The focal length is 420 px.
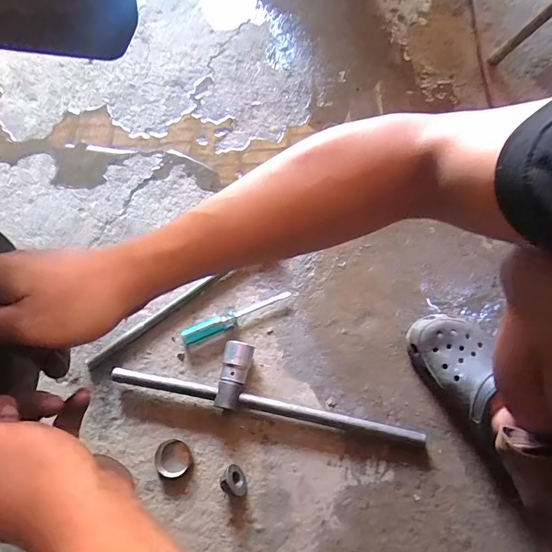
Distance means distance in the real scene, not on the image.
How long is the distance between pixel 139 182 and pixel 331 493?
61.1 centimetres

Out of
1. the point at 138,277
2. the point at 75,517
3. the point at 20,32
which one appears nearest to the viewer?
the point at 75,517

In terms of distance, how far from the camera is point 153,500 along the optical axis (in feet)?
1.888

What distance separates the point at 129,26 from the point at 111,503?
15.36 inches

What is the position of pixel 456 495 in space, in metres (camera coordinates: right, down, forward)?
(0.251, 0.306, 0.583)

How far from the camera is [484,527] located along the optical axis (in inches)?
22.23

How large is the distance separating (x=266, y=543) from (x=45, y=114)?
851mm

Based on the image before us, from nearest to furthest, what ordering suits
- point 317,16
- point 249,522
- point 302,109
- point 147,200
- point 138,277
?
point 138,277
point 249,522
point 147,200
point 302,109
point 317,16

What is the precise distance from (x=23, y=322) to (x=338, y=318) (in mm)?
511

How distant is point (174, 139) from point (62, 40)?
0.397 m

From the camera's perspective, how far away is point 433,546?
0.563m

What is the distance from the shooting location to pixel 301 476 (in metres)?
0.593

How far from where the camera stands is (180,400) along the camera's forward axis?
63.1cm

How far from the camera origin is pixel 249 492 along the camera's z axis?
579mm

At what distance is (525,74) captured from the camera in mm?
912

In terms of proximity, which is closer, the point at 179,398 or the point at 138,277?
the point at 138,277

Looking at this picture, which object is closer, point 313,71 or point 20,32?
point 20,32

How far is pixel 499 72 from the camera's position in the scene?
0.888m

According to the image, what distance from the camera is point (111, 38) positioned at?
0.397 metres

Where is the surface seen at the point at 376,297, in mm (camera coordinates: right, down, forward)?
(167, 36, 698)

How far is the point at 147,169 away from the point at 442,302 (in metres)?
0.578

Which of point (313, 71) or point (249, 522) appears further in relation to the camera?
point (313, 71)

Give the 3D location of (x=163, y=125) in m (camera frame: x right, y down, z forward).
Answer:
(-0.221, -0.295, 0.824)
